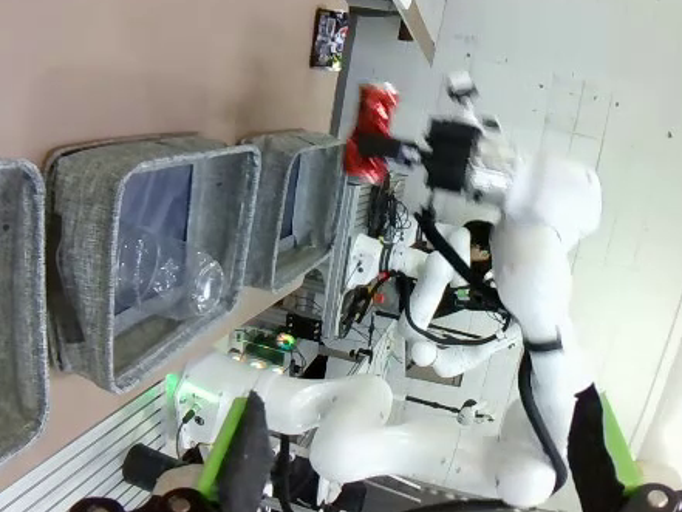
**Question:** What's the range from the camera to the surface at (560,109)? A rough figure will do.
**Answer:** 3.2 m

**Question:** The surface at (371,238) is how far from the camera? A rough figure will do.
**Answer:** 2.1 m

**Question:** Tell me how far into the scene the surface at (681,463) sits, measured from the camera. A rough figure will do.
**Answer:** 2.8 m

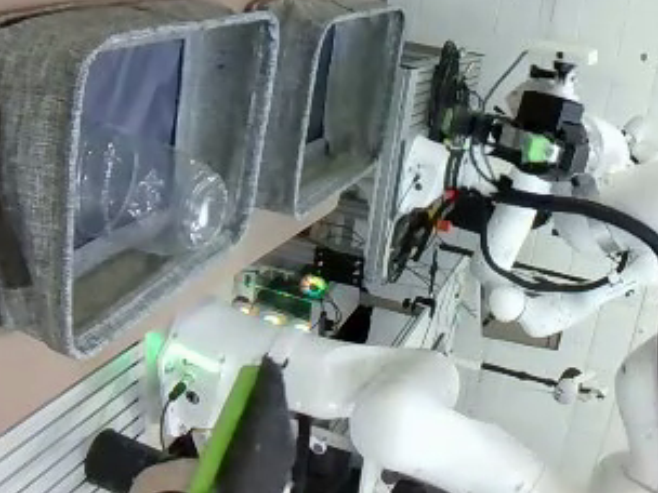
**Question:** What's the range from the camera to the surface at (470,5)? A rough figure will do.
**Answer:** 3.4 m

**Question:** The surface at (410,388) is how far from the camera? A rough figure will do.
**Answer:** 1.0 m

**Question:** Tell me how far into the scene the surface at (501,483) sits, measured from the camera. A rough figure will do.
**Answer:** 0.9 m

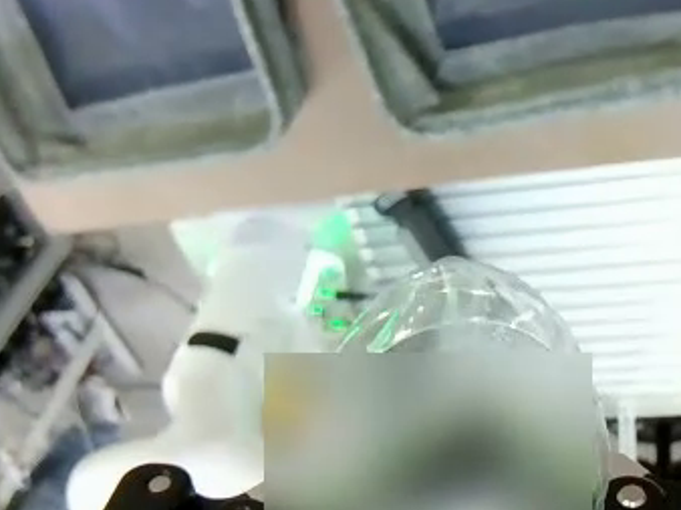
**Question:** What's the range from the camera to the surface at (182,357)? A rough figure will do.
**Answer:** 0.7 m

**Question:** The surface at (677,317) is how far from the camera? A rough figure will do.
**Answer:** 0.8 m

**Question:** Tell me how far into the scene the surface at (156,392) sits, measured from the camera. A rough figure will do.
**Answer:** 2.6 m

